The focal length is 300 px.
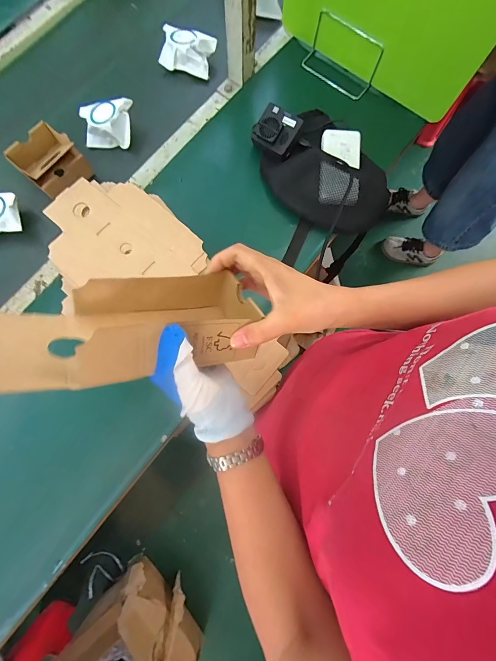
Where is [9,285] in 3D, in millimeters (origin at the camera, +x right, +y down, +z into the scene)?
(-470, -88, 601)

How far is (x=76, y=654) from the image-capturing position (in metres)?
0.863

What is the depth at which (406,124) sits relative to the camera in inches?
25.65

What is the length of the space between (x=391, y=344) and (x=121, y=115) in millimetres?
663

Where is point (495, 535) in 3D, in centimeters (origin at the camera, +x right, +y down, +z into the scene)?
(11.6, 9.6, 14.2)

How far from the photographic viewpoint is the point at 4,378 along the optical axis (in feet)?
0.721

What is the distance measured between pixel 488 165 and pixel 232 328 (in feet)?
2.941

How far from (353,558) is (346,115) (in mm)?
809

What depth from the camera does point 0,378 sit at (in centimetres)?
21.9

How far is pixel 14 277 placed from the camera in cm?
60.4

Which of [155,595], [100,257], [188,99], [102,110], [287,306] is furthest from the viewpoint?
[155,595]

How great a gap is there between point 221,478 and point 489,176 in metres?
0.959

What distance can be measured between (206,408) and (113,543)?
4.027 ft

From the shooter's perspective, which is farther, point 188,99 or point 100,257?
point 188,99

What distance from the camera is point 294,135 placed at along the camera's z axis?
56.6 cm

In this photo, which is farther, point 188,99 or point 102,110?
point 188,99

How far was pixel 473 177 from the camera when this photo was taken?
798 millimetres

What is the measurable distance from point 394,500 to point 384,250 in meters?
1.371

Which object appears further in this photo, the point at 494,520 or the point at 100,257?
the point at 100,257

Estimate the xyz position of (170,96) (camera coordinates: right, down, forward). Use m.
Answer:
(-0.178, -0.536, 0.696)

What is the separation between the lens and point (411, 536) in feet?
0.537

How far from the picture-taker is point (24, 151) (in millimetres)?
590

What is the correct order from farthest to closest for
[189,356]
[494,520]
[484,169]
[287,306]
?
[484,169] → [287,306] → [189,356] → [494,520]
